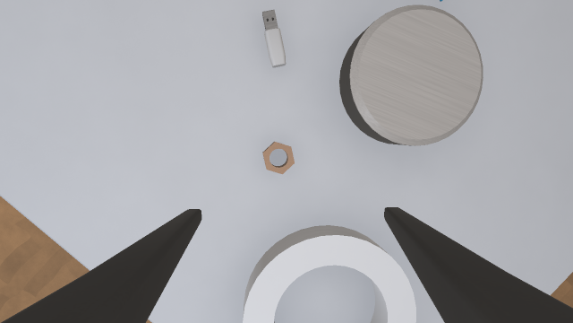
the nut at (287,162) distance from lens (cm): 23.2
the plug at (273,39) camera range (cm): 22.5
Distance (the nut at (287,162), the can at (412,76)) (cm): 9.3
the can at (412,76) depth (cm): 21.0
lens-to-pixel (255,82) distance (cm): 23.6
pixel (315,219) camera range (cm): 24.8
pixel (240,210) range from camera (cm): 24.2
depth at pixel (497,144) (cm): 25.6
